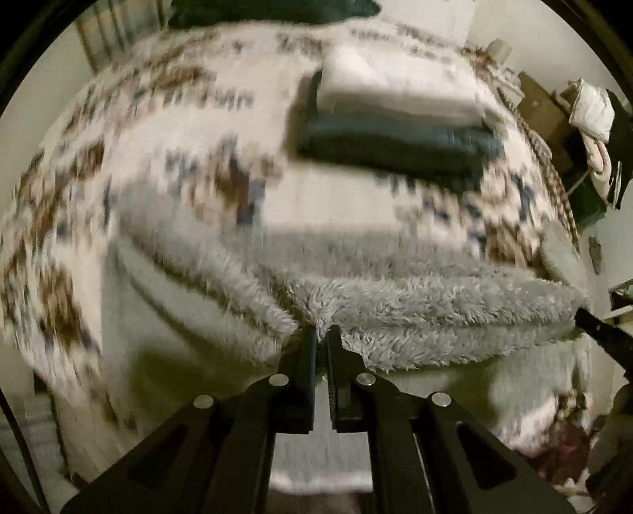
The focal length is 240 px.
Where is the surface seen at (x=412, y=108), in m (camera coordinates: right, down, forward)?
(0.113, -0.189, 0.226)

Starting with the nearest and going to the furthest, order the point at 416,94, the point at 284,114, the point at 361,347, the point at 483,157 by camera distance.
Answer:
the point at 361,347 < the point at 416,94 < the point at 483,157 < the point at 284,114

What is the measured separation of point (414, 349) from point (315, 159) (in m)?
0.280

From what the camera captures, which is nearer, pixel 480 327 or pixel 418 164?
pixel 480 327

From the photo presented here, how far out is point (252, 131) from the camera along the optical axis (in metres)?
0.328

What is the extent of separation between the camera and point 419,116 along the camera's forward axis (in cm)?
23.6

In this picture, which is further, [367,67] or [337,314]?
[367,67]

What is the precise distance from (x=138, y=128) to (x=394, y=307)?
51.8 centimetres

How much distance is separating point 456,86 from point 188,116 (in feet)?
1.458

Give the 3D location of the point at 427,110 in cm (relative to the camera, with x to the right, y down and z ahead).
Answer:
(13.4, -19.0, 22.7)

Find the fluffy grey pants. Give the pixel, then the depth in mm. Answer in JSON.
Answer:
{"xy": [415, 315], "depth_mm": 158}

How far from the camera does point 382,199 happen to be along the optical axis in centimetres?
31.3

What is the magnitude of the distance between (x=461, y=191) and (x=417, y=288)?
0.276 metres

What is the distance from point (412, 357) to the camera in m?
0.154

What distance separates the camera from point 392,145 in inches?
10.96

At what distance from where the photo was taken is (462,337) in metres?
0.159

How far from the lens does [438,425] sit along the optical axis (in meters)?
0.051

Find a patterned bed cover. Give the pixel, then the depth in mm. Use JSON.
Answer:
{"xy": [158, 118], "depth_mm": 324}

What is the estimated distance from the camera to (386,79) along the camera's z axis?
23.1cm
